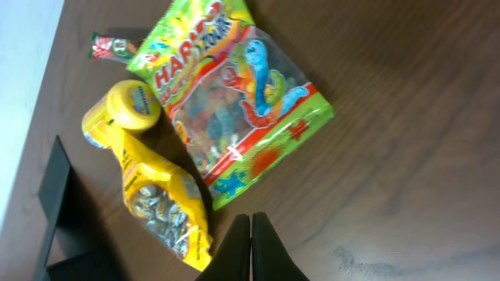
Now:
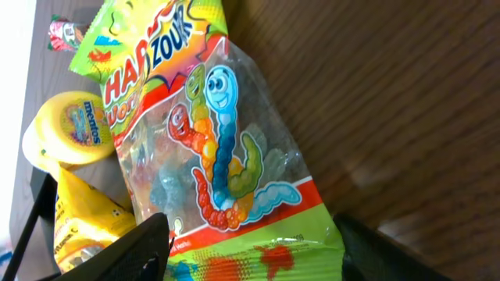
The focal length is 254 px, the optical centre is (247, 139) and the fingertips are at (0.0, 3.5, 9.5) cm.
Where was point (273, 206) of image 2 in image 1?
[295, 100]
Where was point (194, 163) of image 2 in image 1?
[240, 99]
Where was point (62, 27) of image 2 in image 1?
[112, 41]
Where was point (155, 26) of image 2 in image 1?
[199, 29]
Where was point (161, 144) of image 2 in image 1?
[215, 95]
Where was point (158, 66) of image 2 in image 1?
[208, 50]
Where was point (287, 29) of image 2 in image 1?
[284, 18]
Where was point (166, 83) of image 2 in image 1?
[214, 59]
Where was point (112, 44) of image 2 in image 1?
[161, 47]
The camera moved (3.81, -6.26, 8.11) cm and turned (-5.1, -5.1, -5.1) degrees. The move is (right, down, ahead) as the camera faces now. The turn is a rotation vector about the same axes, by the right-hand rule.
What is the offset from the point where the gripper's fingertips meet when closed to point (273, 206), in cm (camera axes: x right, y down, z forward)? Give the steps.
In image 1: (295, 100)
Lens distortion: small
Without the rotation = (295, 100) rotated by (5.1, 5.1, 5.1) degrees = (324, 81)
Disparity in y = 81 - 206 = -125 px
Pixels from centre = 81 - 139 = -58 px
Depth = (focal length × move down - pixels from centre × move ahead) / disparity = (254 × (-6.26) - (-58) × 8.11) / (-125) = (-1590.04 - (-470.38)) / (-125) = -1119.66 / (-125) = 9.0 cm
Right of the camera = (x - centre x) × depth / focal length = (273 - 247) × 9.0 / 254 = 0.9 cm
Down from the camera = (y - centre y) × depth / focal length = (206 - 139) × 9.0 / 254 = 2.4 cm
Offset = (right, down, depth) - fingertips = (0.9, 2.4, 9.0) - (0.0, 3.5, 9.5) = (0.9, -1.1, -0.5) cm
Would closing now pinch that exact spot? maybe
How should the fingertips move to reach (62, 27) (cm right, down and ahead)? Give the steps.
In image 1: (112, 41)
Lens distortion: small
Without the rotation = (112, 41) rotated by (5.1, 5.1, 5.1) degrees = (145, 8)
Disparity in x = 145 - 62 = 83 px
Pixels from centre = 145 - 247 = -102 px
Depth = (focal length × move right - pixels from centre × move ahead) / disparity = (254 × 3.81 - (-102) × 8.11) / 83 = (967.74 - (-827.22)) / 83 = 1794.96 / 83 = 21.6 cm
Right of the camera ≈ -15.9 cm
Down from the camera ≈ -9.7 cm
Offset = (right, down, depth) - fingertips = (-15.9, -9.7, 21.6) - (0.0, 3.5, 9.5) = (-15.9, -13.2, 12.1) cm
Would closing now pinch that exact spot? no
